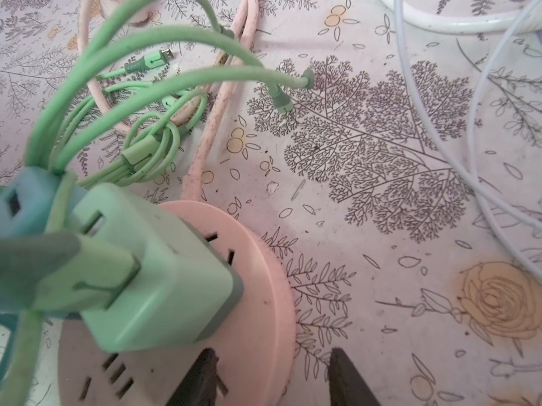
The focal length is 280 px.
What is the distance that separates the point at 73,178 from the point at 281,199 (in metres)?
0.09

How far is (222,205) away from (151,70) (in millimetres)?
129

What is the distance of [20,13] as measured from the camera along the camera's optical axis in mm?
313

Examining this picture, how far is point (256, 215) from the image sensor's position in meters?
0.14

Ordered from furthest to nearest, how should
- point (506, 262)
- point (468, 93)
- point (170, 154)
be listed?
point (170, 154) → point (468, 93) → point (506, 262)

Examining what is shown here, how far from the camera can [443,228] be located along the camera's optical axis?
4.61 inches

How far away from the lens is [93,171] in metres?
0.19

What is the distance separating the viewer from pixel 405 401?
101 millimetres

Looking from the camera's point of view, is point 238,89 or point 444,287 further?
point 238,89

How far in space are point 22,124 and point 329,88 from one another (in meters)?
0.26

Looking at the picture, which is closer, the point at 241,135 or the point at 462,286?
the point at 462,286

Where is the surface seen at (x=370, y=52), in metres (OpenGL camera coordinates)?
(0.057, 0.080, -0.158)

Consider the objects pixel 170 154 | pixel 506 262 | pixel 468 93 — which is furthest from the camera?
pixel 170 154

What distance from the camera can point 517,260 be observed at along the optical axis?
0.347 ft

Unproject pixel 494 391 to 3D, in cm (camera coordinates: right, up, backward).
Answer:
(7.8, -6.2, -9.5)

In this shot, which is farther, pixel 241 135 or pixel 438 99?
pixel 241 135

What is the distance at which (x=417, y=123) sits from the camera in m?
0.14

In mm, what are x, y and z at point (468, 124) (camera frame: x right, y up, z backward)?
(87, 32, -122)

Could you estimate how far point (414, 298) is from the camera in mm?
112

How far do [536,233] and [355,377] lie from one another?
0.302ft

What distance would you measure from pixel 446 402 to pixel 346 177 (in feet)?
0.30

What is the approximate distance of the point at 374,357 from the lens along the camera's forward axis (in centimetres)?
10.9

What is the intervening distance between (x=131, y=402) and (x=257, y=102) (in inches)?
5.89
